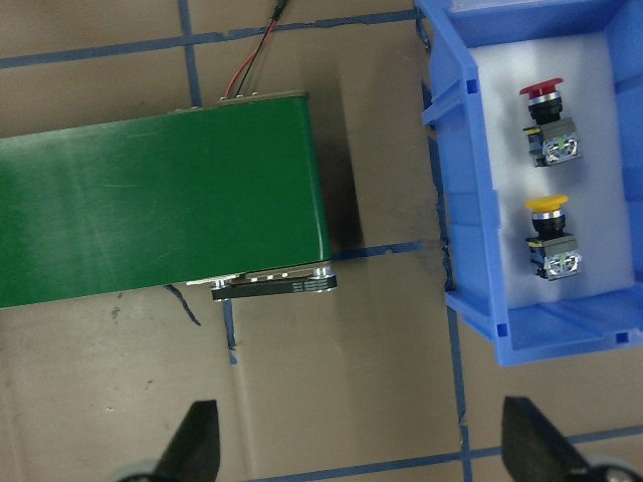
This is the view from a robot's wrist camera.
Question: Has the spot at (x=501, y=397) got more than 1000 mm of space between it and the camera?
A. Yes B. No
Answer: B

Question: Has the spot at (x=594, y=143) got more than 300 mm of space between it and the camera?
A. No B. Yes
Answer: B

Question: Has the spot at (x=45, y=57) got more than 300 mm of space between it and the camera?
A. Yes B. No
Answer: A

